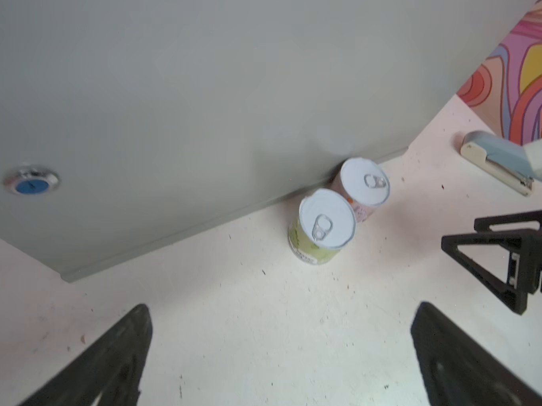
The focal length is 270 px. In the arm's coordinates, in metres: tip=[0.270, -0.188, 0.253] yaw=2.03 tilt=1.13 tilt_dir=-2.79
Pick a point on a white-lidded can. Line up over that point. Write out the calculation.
White-lidded can: pixel (322, 230)
Where the gripper would land: (228, 365)
Error right in the picture ≈ 0.094 m
Error up in the picture ≈ 0.123 m
Picture right, in the arm's axes = (cos(yaw), sin(yaw)) = (cos(2.03), sin(2.03)) = (-0.443, 0.896)
Picture up, in the arm's axes = (-sin(yaw), cos(yaw)) = (-0.896, -0.443)
Move = error right × picture right + error up × picture up = 0.094 × (-0.443, 0.896) + 0.123 × (-0.896, -0.443) = (-0.152, 0.030) m
New position = tip + move = (0.270, -0.188) + (-0.152, 0.030) = (0.118, -0.158) m
Distance to move = √((-0.152)² + 0.030²) = 0.155 m
Already lined up (within 0.02 m)? 0.155 ≥ 0.02, so no
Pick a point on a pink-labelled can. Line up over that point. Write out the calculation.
Pink-labelled can: pixel (362, 184)
Where the gripper would land: (228, 365)
Error right in the picture ≈ 0.159 m
Error up in the picture ≈ 0.193 m
Picture right, in the arm's axes = (cos(yaw), sin(yaw)) = (cos(2.03), sin(2.03)) = (-0.443, 0.896)
Picture up, in the arm's axes = (-sin(yaw), cos(yaw)) = (-0.896, -0.443)
Move = error right × picture right + error up × picture up = 0.159 × (-0.443, 0.896) + 0.193 × (-0.896, -0.443) = (-0.243, 0.057) m
New position = tip + move = (0.270, -0.188) + (-0.243, 0.057) = (0.027, -0.131) m
Distance to move = √((-0.243)² + 0.057²) = 0.250 m
Already lined up (within 0.02 m)? 0.250 ≥ 0.02, so no
